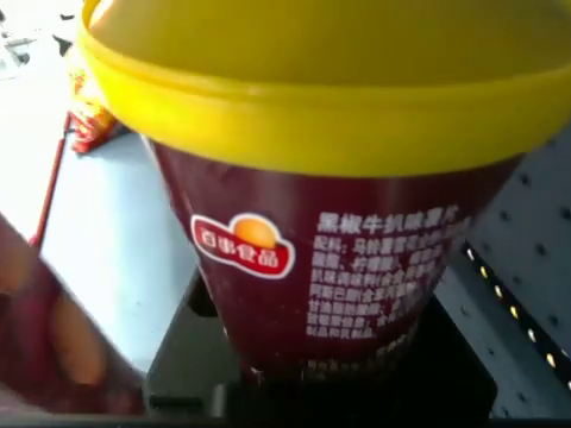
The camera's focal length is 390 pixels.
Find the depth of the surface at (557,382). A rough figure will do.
about 20 cm
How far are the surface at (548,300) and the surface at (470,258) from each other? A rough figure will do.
about 5 cm
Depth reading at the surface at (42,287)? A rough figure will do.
about 16 cm
